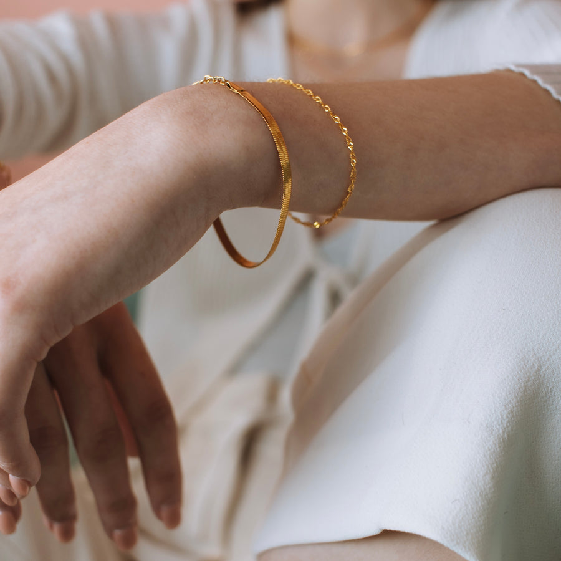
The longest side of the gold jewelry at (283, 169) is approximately 6.2 centimetres.
